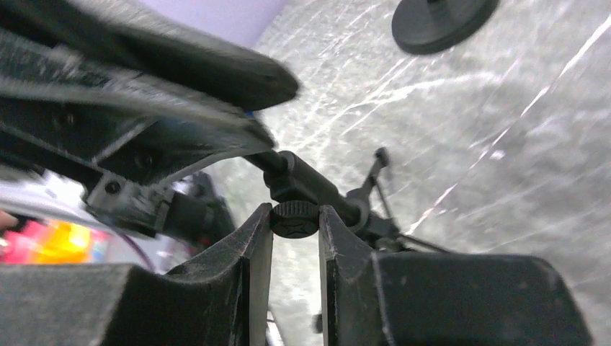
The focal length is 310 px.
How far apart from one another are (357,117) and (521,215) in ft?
0.64

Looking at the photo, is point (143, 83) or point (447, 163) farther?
point (447, 163)

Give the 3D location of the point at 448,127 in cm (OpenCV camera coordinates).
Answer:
(12.3, -3.9, 27.9)

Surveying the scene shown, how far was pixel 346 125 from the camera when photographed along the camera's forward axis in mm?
363

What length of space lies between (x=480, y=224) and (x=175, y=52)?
0.755ft

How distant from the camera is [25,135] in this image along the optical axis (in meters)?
0.11

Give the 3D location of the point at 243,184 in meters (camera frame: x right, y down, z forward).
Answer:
(-0.097, 0.019, 0.453)

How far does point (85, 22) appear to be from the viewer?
0.09 meters

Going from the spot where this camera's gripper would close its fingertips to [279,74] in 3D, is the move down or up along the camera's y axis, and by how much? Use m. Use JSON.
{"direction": "up", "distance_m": 0.045}

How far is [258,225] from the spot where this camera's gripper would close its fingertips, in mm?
39

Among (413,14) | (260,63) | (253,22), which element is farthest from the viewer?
(253,22)

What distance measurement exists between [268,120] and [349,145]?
17.6 cm

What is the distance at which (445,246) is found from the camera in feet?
0.79

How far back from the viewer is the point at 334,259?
0.265 feet

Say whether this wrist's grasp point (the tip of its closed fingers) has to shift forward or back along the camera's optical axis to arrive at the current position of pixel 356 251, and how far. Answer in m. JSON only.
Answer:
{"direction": "back", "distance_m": 0.061}

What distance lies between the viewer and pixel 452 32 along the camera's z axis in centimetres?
30.0

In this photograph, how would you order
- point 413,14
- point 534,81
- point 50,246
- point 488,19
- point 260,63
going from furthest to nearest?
point 50,246 → point 413,14 → point 488,19 → point 534,81 → point 260,63

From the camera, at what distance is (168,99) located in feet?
0.28

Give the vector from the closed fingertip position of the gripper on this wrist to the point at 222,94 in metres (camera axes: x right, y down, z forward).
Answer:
(-0.020, -0.041, -0.057)

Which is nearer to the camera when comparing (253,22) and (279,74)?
(279,74)

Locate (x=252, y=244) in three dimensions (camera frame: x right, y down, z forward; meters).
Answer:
(-0.018, 0.022, 0.095)

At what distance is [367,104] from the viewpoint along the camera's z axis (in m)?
0.35

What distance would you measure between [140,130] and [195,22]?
21.67 inches

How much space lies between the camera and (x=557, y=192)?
0.683ft

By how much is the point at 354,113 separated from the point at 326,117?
4.3 centimetres

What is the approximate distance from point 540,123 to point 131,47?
264 mm
